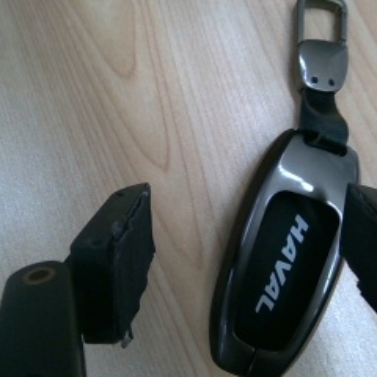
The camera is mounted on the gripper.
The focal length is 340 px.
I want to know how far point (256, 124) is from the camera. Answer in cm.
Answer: 13.5 cm from the camera.
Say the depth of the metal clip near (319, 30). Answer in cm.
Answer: I'd estimate 13.7 cm.
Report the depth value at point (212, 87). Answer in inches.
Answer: 5.4 in.
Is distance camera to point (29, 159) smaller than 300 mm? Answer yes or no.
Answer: yes
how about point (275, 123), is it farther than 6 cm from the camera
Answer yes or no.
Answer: yes
